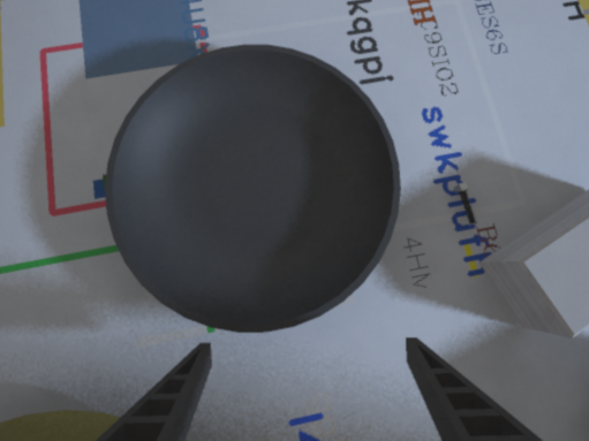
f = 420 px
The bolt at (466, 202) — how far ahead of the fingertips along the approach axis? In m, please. 0.048 meters
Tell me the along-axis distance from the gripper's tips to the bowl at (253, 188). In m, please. 0.045 meters
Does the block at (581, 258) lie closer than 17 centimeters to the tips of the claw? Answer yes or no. yes
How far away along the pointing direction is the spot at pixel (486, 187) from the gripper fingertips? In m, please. 0.056 meters
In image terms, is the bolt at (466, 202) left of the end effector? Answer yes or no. no
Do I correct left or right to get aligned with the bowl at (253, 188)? left
